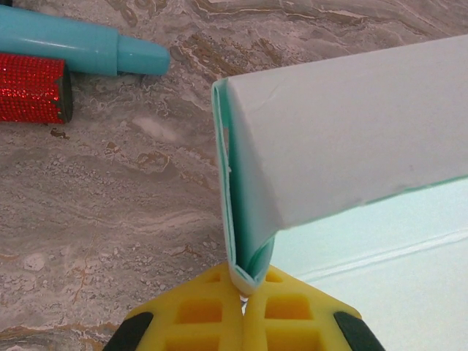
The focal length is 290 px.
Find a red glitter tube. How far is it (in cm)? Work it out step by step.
Location: (34, 83)
Opposite edges: (36, 57), (36, 122)
Apparent size = 122 - 57 = 65 px
Real size ≈ 3.8 cm
Distance = focal length · real size / apparent size = 290 · 3.8 / 65 = 17.0 cm
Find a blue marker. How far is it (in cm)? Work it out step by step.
Location: (93, 49)
Opposite edges: (77, 71), (87, 23)
Apparent size = √((87 - 77)² + (71 - 23)²) = 49 px
Real size ≈ 3.2 cm
Distance = focal length · real size / apparent size = 290 · 3.2 / 49 = 18.9 cm
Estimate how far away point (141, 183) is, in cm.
20.2
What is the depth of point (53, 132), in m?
0.191
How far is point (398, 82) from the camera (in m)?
0.078
